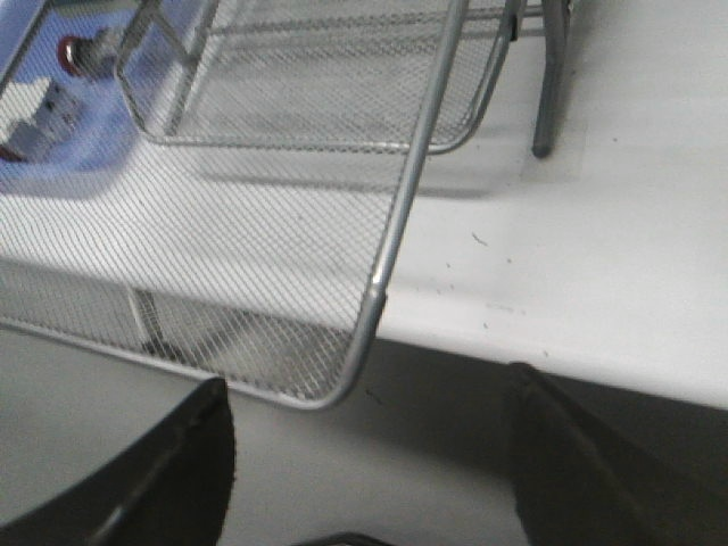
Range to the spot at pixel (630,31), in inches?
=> 12.4
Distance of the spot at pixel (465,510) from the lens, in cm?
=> 90.5
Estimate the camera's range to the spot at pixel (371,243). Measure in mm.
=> 327
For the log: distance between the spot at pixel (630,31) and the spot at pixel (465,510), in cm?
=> 79.2
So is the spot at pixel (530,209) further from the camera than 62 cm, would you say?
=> No
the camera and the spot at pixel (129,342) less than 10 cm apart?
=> No
